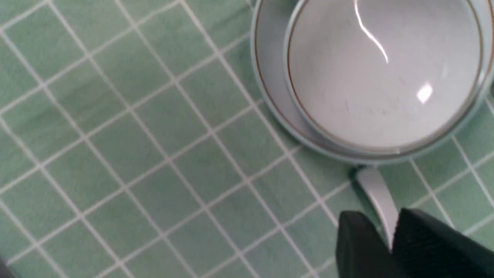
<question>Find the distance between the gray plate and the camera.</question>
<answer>~24.5 cm.</answer>
